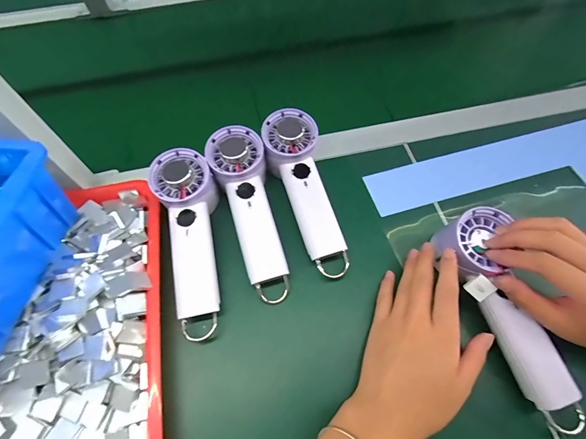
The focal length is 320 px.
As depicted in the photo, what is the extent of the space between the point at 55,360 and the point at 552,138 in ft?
2.10

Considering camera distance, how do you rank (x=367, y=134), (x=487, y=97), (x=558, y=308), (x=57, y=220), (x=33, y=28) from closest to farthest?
(x=558, y=308) < (x=57, y=220) < (x=367, y=134) < (x=33, y=28) < (x=487, y=97)

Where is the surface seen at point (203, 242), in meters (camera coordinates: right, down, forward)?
(-0.093, 0.024, 0.330)

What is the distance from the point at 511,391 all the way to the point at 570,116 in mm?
389

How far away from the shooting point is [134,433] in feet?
0.86

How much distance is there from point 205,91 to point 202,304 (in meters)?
0.50

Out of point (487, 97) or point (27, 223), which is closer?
point (27, 223)

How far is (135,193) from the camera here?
1.205ft

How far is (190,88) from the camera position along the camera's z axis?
65.5 centimetres

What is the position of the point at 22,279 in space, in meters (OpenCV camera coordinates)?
(-0.237, 0.052, 0.278)

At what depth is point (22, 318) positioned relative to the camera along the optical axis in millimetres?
276

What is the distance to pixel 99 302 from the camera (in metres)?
0.30

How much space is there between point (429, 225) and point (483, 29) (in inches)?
17.34

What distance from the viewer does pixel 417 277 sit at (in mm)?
291

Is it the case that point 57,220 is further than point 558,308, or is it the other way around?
point 57,220

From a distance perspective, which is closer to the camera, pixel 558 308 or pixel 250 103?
pixel 558 308

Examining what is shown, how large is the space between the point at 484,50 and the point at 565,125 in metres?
0.31

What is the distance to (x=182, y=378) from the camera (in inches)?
11.27

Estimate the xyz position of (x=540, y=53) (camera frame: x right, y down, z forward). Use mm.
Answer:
(534, -359, 683)

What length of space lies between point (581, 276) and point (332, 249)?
0.20 m

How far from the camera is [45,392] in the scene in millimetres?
273

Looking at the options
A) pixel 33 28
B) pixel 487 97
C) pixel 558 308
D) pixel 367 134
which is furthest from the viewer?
pixel 487 97

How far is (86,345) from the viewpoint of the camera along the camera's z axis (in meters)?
0.28
